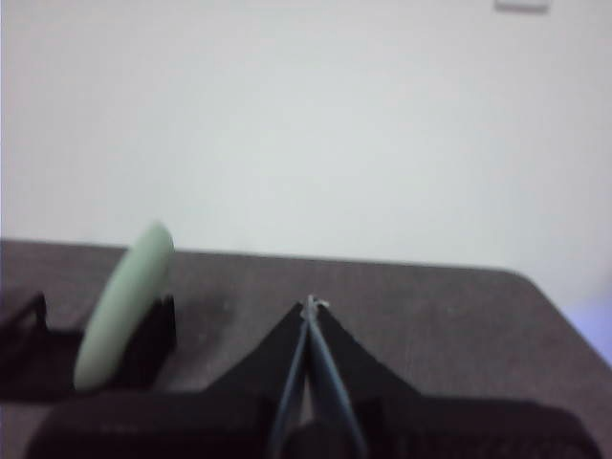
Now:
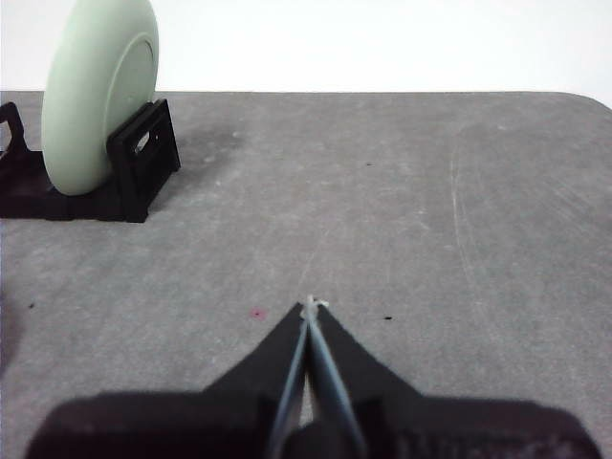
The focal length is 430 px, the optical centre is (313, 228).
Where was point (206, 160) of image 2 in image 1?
[199, 338]
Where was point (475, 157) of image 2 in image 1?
[426, 345]
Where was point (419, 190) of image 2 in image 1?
hidden
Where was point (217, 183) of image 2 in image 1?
[208, 367]
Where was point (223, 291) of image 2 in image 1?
out of view
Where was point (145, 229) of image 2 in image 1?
hidden
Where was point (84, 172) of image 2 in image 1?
[102, 379]
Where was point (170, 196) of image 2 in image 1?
[167, 382]
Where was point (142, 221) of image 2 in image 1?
hidden
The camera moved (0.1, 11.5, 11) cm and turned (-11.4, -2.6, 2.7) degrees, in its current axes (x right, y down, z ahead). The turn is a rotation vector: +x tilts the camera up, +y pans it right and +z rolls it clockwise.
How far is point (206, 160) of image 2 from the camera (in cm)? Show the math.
Match in image 1: (199, 338)
Lens distortion: small
Corrected for the turn = (199, 338) rotated by (11.4, 2.6, -2.7) degrees = (226, 254)
Shift in y = 254 - 160 = 94 px
Pixels from centre = 254 - 228 = 26 px
Depth = (focal length * move down - pixels from centre * move ahead) / shift = (430 * 11.5 - 26 * 11) / 94 = (4945 - 286) / 94 = 4659 / 94 = 49.6 cm
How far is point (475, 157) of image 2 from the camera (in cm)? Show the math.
Match in image 1: (426, 345)
Lens distortion: small
Corrected for the turn = (426, 345) rotated by (11.4, 2.6, -2.7) degrees = (446, 252)
Shift in y = 252 - 157 = 95 px
Pixels from centre = 252 - 228 = 24 px
Depth = (focal length * move down - pixels from centre * move ahead) / shift = (430 * 11.5 - 24 * 11) / 95 = (4945 - 264) / 95 = 4681 / 95 = 49.3 cm
